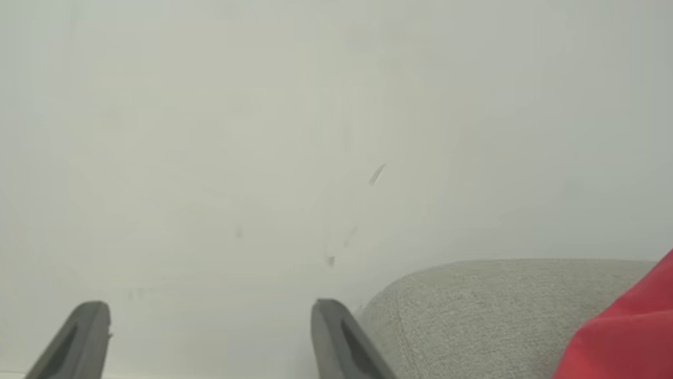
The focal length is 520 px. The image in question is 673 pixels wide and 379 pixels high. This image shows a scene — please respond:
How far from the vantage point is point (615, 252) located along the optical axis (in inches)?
21.43

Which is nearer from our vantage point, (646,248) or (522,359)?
(522,359)

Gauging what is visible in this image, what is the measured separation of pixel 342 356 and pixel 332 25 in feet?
1.289

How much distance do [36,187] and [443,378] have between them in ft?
1.345

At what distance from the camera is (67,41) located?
1.401 ft

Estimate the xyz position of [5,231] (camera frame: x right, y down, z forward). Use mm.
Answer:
(-337, 35, 470)

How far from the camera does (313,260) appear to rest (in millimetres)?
514

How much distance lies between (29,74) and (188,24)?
0.488 feet

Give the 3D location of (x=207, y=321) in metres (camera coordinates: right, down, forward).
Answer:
(-0.137, 0.140, 0.526)

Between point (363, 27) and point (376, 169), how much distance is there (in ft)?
0.385

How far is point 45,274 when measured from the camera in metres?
0.488

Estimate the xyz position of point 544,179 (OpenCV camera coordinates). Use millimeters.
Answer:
(184, -5, 513)

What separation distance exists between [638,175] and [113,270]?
1.660 ft

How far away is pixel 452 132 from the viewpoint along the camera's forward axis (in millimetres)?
489

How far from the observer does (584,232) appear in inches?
21.04

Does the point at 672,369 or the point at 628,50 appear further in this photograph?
the point at 628,50

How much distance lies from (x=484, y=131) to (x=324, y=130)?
0.137 metres

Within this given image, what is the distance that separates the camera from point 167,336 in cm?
52.5

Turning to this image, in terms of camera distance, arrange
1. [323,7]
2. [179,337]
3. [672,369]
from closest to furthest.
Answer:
[672,369] → [323,7] → [179,337]

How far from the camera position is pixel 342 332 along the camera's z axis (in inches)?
3.93

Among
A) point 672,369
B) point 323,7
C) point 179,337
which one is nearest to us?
point 672,369

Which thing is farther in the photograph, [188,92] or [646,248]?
[646,248]

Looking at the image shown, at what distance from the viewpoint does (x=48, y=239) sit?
47.7 cm
